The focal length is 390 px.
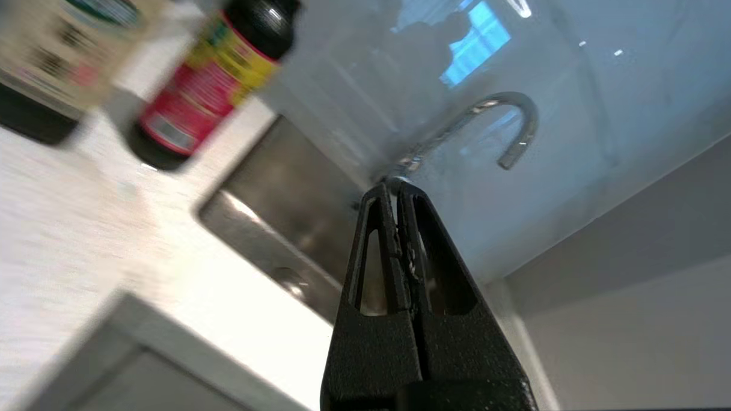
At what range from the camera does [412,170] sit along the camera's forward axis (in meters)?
0.781

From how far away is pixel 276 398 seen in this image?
338 mm

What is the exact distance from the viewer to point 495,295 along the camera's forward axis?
2.999ft

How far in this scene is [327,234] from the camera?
0.562m

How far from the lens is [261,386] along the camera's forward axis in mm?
331

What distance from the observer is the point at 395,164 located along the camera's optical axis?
77.9cm

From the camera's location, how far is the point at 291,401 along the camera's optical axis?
1.106 ft

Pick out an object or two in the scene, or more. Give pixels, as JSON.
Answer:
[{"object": "red label", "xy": [217, 80]}, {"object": "curved tap", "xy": [529, 119]}, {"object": "metal sink", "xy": [283, 219]}]

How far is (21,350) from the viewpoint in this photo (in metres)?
0.224

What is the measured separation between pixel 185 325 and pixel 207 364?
1.49 inches

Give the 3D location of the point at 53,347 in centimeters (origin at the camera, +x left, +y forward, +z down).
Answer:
(19.0, 23.6, 8.6)

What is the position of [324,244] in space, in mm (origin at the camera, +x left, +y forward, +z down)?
(58, 544, 55)
